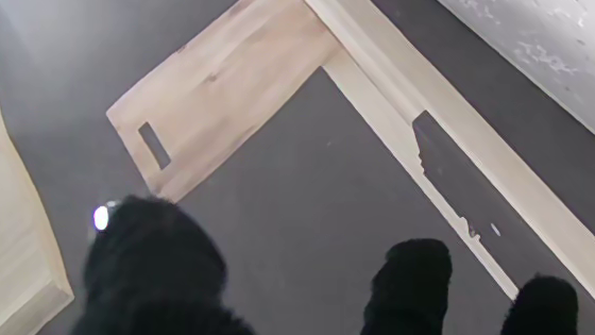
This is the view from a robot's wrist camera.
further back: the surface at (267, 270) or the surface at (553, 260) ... the surface at (267, 270)
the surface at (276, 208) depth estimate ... 26.3 inches
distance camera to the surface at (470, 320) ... 20.1 inches
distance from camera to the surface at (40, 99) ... 36.1 inches
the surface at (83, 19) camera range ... 37.8 inches
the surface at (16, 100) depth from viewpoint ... 36.9 inches
